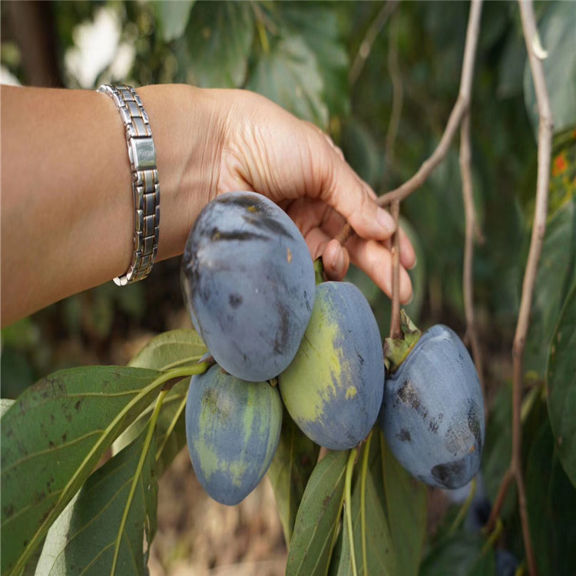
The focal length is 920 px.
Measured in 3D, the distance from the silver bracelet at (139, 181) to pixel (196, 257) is 6 cm.
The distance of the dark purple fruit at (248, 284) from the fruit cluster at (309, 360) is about 3 cm.
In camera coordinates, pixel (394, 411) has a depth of 30 cm.
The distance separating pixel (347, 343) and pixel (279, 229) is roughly 4 cm.
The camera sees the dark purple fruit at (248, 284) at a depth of 26 cm.
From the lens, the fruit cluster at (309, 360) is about 28 cm away.
